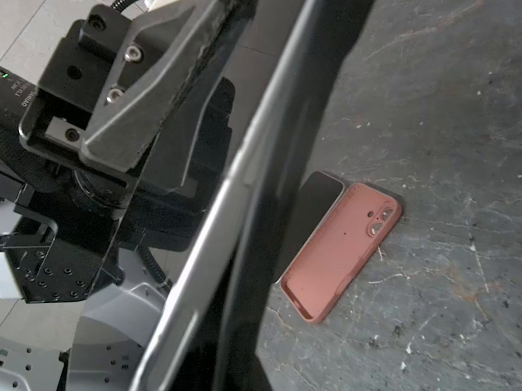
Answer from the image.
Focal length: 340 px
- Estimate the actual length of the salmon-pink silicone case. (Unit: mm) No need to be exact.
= 152
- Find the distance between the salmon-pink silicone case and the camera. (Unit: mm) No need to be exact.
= 377
